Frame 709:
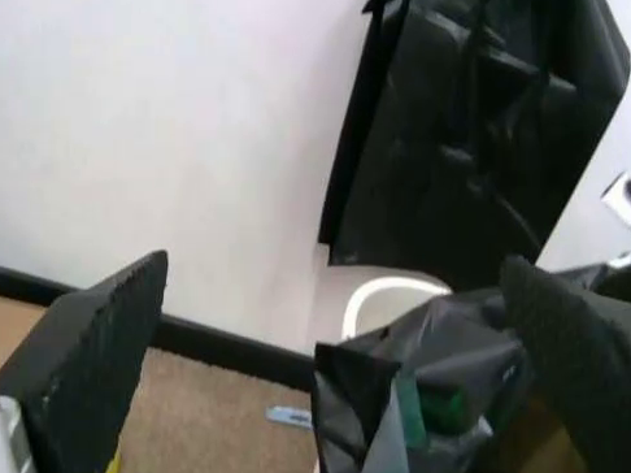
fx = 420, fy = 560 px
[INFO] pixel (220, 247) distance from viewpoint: 622 millimetres
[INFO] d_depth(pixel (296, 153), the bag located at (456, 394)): 367 millimetres
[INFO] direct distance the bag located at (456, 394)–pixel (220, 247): 456 millimetres
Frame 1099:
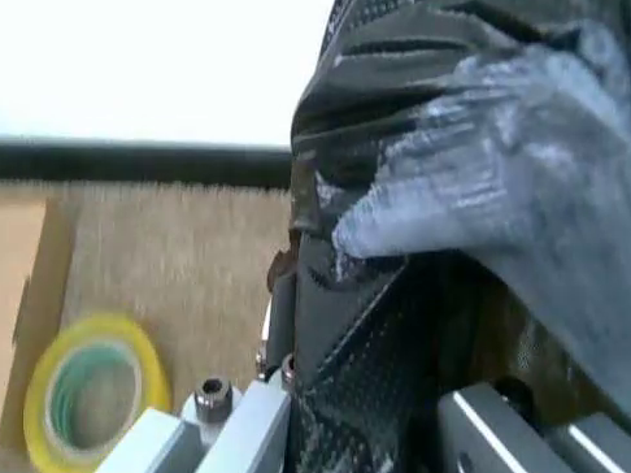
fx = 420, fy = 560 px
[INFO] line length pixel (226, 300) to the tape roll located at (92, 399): 149 millimetres
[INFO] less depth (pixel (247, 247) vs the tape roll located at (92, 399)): The tape roll located at (92, 399)
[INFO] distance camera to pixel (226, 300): 457 millimetres
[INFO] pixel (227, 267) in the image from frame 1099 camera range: 473 millimetres
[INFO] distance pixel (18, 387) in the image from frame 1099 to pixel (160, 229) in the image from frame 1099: 185 millimetres
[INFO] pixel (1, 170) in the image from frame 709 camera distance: 552 millimetres
